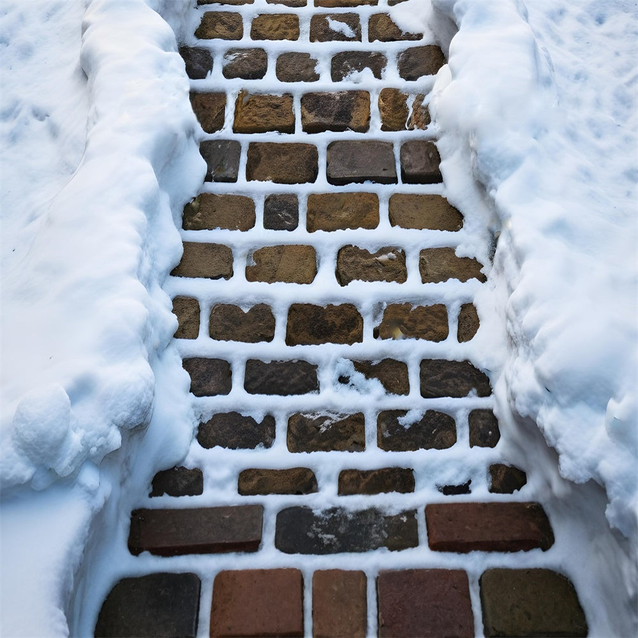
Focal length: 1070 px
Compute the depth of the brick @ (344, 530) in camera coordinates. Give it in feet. 5.1 ft.
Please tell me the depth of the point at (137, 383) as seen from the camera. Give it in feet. 4.9 ft.
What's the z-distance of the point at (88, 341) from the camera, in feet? 5.0 ft.
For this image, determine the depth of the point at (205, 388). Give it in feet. 5.4 ft.
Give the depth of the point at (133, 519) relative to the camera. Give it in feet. 5.1 ft.
